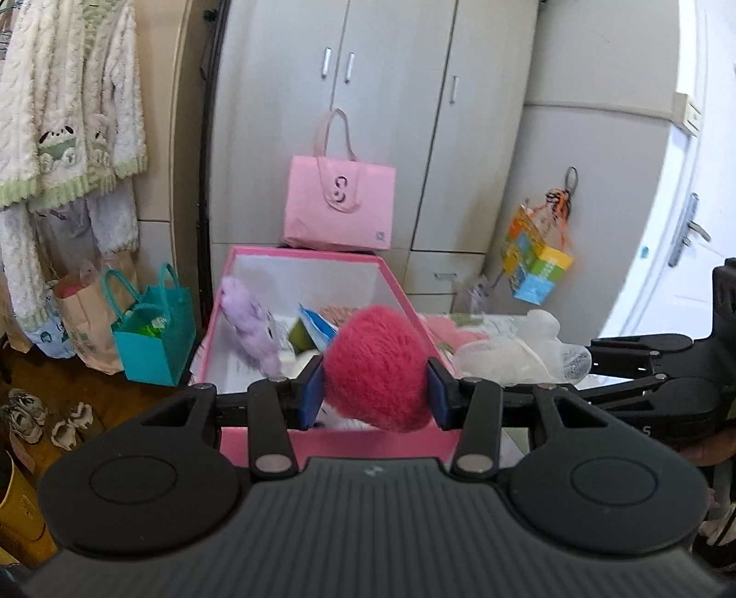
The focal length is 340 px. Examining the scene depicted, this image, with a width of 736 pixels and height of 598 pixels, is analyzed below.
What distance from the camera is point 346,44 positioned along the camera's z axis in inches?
33.23

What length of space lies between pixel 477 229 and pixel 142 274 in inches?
51.80

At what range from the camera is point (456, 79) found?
974mm

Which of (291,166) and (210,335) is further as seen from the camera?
(291,166)

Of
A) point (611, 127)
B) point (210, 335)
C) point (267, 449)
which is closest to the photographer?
point (267, 449)

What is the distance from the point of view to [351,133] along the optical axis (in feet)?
3.242

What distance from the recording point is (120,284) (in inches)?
34.88

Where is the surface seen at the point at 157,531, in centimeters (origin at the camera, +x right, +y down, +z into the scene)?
(-3.5, 4.0, 3.6)

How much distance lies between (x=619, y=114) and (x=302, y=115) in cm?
92.2

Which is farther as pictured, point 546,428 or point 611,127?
point 611,127

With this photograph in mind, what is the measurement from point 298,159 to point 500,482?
995 millimetres

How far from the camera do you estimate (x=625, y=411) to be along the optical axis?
0.123 meters

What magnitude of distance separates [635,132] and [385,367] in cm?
94.7

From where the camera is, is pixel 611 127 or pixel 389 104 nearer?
pixel 611 127

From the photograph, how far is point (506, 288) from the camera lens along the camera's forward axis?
122.2 centimetres

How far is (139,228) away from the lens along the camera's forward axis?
1.030 meters

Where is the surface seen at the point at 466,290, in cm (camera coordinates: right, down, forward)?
(38.5, 3.2, 135.7)

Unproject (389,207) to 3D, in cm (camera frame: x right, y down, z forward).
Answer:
(5.2, -22.5, 100.1)

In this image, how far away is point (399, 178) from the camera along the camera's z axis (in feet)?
3.614

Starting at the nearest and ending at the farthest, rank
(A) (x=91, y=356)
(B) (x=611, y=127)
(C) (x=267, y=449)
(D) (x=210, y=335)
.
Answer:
(C) (x=267, y=449) < (D) (x=210, y=335) < (B) (x=611, y=127) < (A) (x=91, y=356)

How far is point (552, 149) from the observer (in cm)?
98.8

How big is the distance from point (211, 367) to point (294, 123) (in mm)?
868

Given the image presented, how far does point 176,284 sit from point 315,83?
0.739 meters
